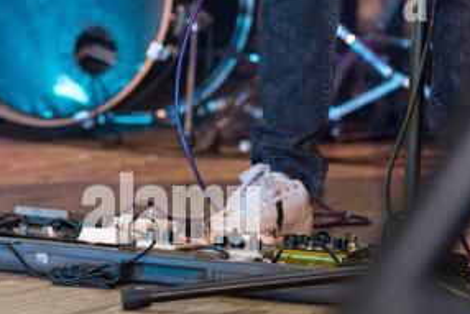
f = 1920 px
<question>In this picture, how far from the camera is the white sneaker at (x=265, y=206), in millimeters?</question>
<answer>4562</answer>
